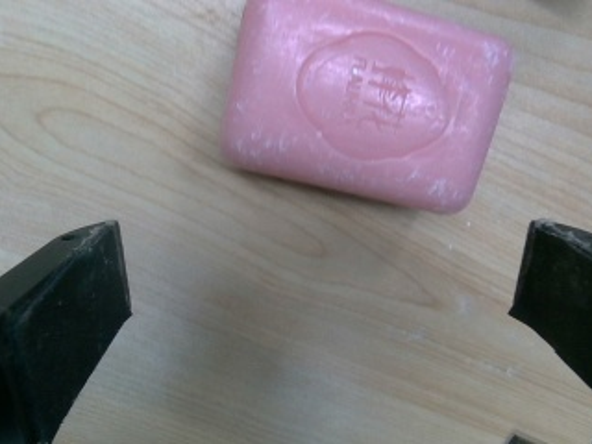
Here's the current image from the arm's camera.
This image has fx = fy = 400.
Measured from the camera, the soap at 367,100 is 105 millimetres away.
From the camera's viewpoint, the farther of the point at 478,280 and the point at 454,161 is the point at 478,280.
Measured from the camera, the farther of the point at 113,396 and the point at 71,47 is the point at 113,396.
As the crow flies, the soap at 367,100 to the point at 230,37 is 53 millimetres.
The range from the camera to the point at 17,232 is 135 millimetres.
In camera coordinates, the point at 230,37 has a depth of 128 millimetres.
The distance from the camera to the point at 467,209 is 147 millimetres.
